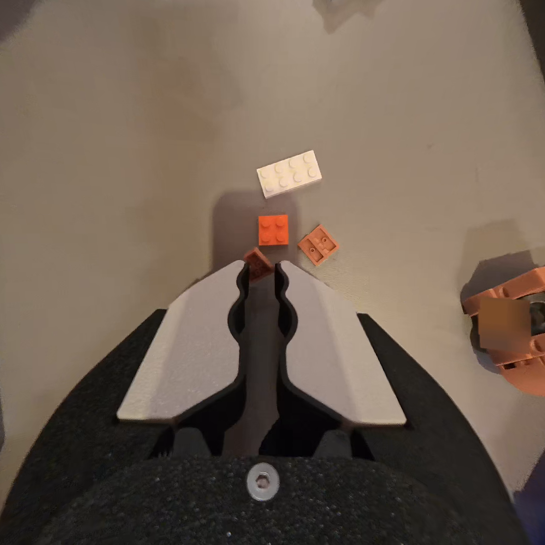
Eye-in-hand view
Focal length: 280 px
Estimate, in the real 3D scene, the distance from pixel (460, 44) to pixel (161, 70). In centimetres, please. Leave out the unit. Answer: 16.4
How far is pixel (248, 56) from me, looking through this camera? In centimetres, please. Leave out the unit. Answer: 16.5
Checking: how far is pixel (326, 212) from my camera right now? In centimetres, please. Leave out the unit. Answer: 15.8
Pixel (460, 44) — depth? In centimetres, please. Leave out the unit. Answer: 15.8
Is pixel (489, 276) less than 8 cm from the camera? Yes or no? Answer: No
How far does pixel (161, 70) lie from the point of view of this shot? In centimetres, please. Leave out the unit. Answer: 16.8
